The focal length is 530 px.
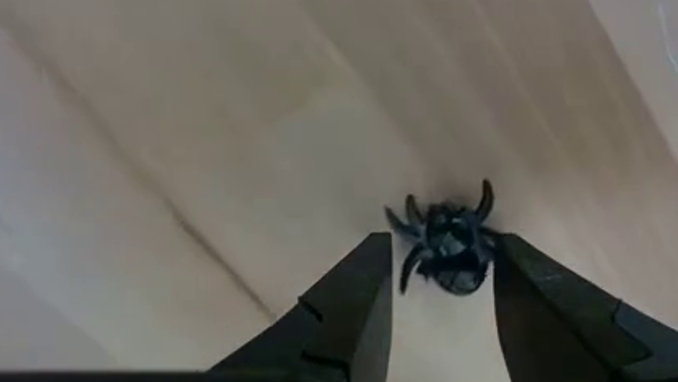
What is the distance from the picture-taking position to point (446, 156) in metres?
0.107

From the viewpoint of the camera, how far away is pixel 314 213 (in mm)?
116

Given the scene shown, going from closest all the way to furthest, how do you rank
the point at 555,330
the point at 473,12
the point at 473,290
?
the point at 555,330
the point at 473,12
the point at 473,290

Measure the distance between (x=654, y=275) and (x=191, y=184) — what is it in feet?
0.341

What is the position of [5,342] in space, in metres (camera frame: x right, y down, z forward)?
(-0.080, 0.036, 0.139)

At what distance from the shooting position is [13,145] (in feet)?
0.384

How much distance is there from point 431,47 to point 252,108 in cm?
3.7

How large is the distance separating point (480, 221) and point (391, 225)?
19mm

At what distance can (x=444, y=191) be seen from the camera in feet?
0.361

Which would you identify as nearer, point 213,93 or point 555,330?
point 555,330

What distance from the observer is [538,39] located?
0.313 ft

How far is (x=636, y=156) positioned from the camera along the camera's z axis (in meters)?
0.102

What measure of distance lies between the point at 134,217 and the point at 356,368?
7.6 cm

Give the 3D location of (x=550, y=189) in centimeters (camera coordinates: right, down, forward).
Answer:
(4.4, 0.0, 10.7)

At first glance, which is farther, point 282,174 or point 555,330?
point 282,174

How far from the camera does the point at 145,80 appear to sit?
108mm

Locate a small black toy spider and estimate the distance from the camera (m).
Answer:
(443, 246), 0.113 m

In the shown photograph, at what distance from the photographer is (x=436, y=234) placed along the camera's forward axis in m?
0.112
